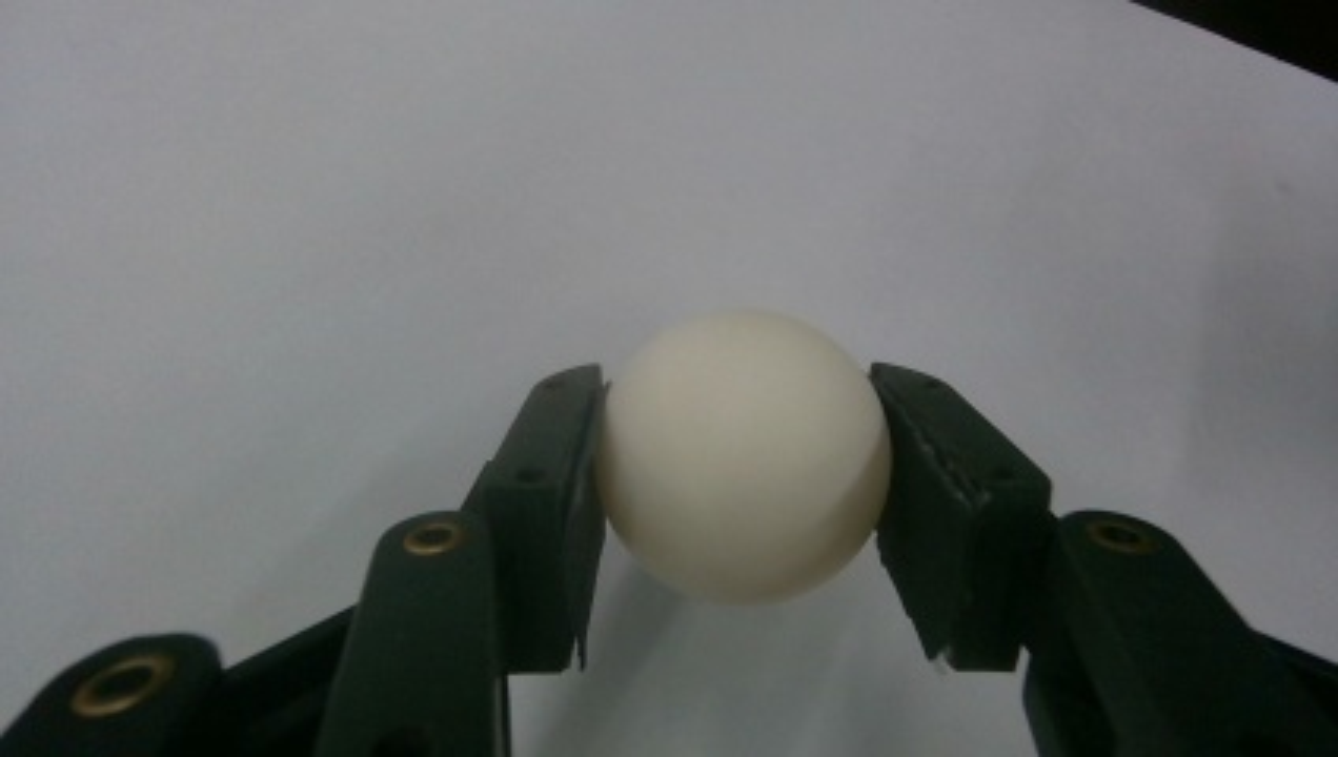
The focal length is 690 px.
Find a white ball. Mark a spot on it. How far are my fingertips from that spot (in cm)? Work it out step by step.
Where the fingertips would meet: at (727, 424), depth: about 11.4 cm
White ball: at (746, 446), depth: about 6.9 cm
Ahead = object depth - fingertip depth = 6.9 - 11.4 = -4.5 cm
Right of the fingertips: about -0.2 cm
Down from the fingertips: about -0.1 cm
Straight-line distance = sqrt(ahead^2 + right^2 + down^2) = sqrt((-4.5)^2 + (-0.2)^2 + (-0.1)^2) = 4.5 cm
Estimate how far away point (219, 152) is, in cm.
17.7
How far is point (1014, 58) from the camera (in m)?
0.249
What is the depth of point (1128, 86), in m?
0.249
